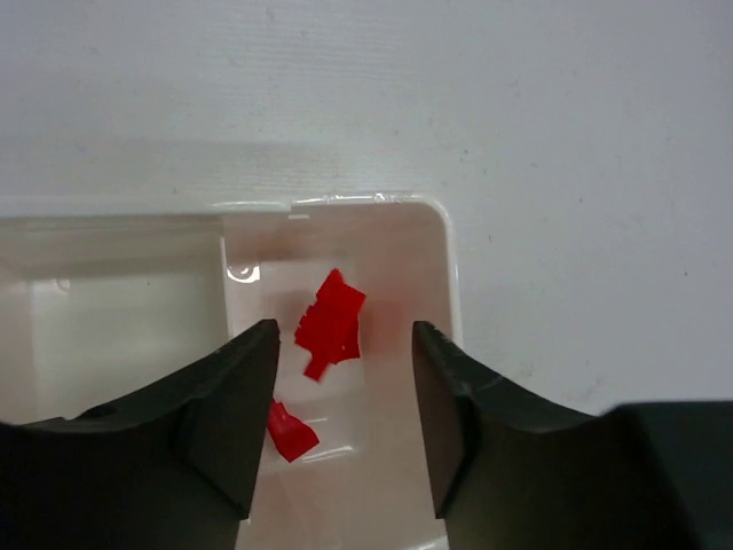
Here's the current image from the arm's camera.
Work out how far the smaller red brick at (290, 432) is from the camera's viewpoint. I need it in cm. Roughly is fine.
Its depth is about 23 cm.
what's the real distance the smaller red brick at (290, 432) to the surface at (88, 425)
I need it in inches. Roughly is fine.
I'd say 7 in.
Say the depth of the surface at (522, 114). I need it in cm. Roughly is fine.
31 cm from the camera.
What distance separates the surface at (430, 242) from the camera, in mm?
Estimated at 188 mm.
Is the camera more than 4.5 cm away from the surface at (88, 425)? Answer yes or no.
Yes
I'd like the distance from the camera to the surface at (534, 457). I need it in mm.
About 51 mm from the camera.
